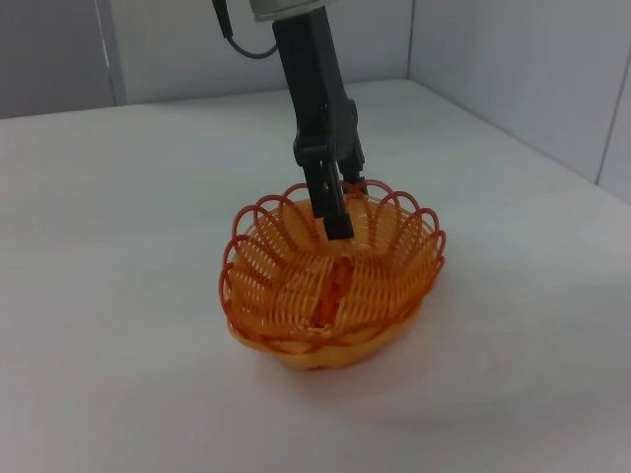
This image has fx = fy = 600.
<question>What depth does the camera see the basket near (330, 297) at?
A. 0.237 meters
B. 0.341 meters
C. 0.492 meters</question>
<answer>B.</answer>
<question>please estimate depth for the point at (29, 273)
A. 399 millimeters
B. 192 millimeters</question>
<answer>A.</answer>
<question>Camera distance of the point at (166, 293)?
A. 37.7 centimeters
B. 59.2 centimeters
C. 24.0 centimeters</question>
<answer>A.</answer>
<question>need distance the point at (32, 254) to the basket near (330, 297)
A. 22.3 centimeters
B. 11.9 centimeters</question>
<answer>A.</answer>
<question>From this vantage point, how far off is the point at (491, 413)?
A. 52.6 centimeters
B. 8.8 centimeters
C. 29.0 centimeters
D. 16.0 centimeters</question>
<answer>C.</answer>
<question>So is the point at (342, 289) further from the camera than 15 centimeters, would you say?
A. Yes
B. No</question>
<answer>A.</answer>
